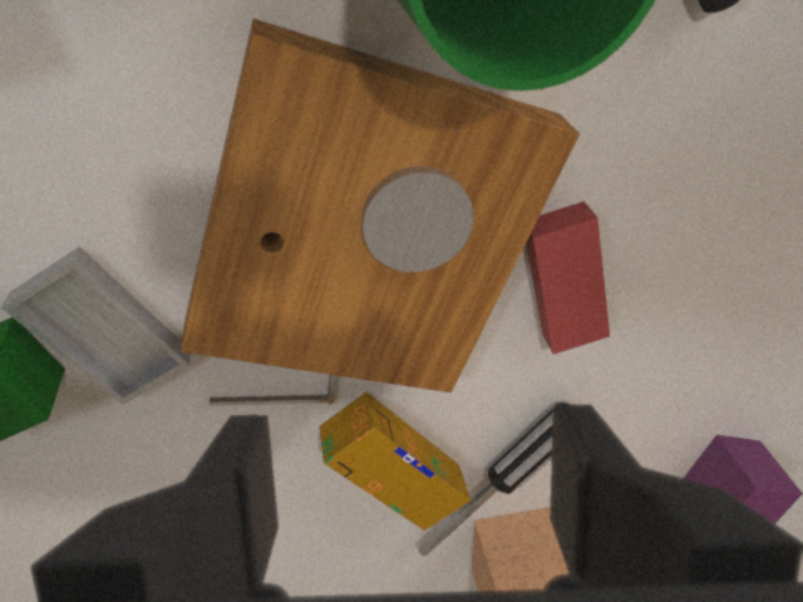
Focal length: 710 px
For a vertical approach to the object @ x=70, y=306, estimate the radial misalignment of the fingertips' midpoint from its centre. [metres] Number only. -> 0.159
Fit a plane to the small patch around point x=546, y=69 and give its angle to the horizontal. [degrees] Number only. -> 90
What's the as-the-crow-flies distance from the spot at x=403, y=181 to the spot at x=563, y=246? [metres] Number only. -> 0.098
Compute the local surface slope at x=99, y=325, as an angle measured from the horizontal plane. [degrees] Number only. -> 0
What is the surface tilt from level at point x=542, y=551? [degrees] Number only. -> 90
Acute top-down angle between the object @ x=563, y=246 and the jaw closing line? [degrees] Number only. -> 77
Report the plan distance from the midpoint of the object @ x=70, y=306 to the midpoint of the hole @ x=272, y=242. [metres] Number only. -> 0.102
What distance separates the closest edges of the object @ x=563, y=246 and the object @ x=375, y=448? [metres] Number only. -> 0.097
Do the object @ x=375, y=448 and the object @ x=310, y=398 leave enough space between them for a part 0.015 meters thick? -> no
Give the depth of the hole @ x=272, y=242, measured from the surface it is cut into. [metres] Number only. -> 0.016
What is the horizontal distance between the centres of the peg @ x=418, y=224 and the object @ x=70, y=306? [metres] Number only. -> 0.163
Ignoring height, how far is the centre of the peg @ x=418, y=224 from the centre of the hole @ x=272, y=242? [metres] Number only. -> 0.066
